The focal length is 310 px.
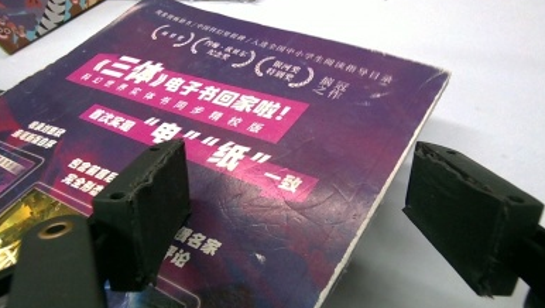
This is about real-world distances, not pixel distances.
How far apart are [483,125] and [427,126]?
1.06 inches

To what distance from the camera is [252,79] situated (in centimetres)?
14.4

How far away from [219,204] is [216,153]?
2.2cm

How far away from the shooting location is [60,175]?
107 mm

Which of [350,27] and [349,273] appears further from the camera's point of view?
[350,27]

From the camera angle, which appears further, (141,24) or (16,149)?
(141,24)

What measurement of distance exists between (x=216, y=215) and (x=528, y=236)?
0.247 ft

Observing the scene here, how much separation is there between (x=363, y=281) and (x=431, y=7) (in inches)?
8.44

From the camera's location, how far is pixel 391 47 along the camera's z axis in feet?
0.689

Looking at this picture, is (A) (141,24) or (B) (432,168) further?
(A) (141,24)

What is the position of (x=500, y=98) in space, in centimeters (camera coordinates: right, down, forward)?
(12.4, -3.0, 16.6)

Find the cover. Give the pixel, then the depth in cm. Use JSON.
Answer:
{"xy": [242, 141], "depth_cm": 11.2}

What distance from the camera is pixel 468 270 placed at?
0.234 feet

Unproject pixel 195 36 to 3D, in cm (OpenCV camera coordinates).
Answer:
(-4.4, -6.7, 17.3)

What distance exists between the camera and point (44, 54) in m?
0.301

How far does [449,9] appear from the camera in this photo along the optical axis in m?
0.226

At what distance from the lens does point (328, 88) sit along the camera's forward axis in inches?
5.15

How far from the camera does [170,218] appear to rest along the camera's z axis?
8.0 centimetres
